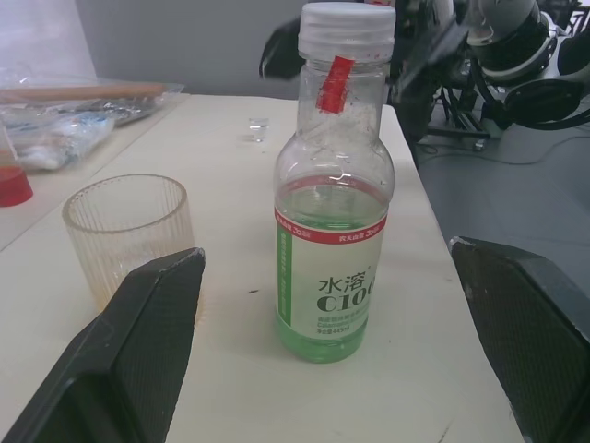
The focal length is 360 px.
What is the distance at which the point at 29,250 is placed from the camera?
31.5 centimetres

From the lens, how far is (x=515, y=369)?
0.072m

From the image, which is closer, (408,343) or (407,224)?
(408,343)

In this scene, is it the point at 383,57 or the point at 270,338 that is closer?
the point at 383,57

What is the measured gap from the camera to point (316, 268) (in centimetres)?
18.1

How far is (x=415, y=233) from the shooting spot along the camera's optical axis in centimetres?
34.2

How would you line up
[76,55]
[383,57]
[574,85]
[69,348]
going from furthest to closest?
[76,55]
[574,85]
[383,57]
[69,348]

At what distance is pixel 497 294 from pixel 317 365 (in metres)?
0.167

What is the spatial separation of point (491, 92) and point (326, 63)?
0.910 feet

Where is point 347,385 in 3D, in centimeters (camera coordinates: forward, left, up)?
(21.4, -3.1, -9.7)

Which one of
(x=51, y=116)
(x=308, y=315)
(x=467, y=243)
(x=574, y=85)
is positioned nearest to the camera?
(x=467, y=243)

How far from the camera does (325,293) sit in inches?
7.42

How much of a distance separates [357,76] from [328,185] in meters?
0.048

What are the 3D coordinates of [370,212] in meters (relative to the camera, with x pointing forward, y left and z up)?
(0.175, -0.036, 0.004)

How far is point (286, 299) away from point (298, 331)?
0.073 feet

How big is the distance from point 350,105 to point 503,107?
26.5 cm

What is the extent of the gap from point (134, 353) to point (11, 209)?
0.406 meters

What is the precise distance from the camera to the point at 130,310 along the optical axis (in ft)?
0.211

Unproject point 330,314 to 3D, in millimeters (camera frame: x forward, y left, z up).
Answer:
(196, -19, -50)

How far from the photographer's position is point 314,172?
0.166m

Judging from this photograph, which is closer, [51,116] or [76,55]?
[51,116]

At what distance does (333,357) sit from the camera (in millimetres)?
218

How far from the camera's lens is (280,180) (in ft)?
0.560
